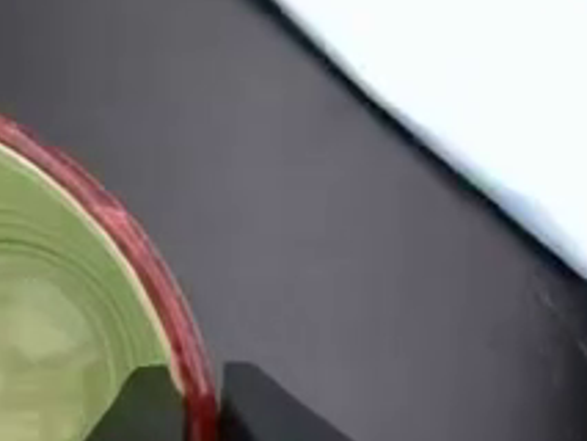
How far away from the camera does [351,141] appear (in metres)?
0.32

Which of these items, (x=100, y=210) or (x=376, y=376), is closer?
(x=100, y=210)

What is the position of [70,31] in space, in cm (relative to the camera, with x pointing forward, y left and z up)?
(32.3, 8.3, 7.0)

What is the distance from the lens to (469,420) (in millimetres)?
298

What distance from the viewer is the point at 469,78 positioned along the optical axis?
326 mm

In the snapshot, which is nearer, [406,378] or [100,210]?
[100,210]

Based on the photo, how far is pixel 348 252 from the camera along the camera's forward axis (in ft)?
1.02

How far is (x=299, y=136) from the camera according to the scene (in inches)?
12.68

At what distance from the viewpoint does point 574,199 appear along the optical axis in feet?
1.02

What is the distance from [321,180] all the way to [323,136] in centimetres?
1.7

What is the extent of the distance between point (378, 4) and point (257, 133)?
0.06 meters

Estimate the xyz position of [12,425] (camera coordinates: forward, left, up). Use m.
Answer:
(0.149, 0.049, -0.036)

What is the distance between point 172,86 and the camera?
0.32 metres

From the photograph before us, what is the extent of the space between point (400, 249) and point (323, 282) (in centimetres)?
2.9

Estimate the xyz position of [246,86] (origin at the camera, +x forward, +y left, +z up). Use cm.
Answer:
(32.6, 1.8, 4.8)

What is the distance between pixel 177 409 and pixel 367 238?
0.23 m

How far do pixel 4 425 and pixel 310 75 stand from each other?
20.9 cm

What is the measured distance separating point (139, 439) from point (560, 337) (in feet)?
0.83

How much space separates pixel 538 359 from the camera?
0.31m

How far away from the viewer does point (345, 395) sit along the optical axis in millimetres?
294
